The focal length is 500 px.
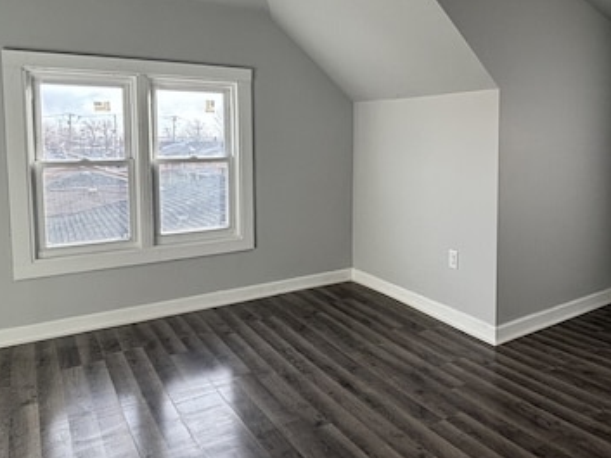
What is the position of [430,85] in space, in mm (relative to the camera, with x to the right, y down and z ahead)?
(935, -1073, 3560)

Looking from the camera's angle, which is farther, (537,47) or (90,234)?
(90,234)

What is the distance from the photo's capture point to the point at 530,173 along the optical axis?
3292mm

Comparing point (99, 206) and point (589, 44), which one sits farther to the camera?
point (99, 206)

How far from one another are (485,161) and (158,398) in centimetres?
240

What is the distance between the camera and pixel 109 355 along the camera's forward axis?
3605 mm

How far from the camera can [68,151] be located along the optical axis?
12.9 ft

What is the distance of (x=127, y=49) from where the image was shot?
390 centimetres

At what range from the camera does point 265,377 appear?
3.13 m

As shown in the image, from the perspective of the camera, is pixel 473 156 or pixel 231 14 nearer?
pixel 473 156

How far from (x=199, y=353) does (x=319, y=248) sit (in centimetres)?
164

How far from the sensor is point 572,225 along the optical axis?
359 cm

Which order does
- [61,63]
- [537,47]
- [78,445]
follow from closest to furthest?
[78,445] < [537,47] < [61,63]

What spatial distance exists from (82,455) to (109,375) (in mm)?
805

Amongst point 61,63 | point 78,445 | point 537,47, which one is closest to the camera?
point 78,445

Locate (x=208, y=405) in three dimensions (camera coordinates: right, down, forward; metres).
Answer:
(-0.46, 0.89, 2.87)

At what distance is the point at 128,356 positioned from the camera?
3.56 m

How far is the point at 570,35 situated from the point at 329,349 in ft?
9.29

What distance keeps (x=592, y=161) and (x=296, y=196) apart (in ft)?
8.35

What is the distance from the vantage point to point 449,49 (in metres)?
3.03

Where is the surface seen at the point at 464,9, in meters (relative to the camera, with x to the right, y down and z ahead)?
(0.97, -1.34, 2.82)

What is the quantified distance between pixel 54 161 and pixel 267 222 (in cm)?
163

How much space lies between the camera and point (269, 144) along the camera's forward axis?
14.6ft
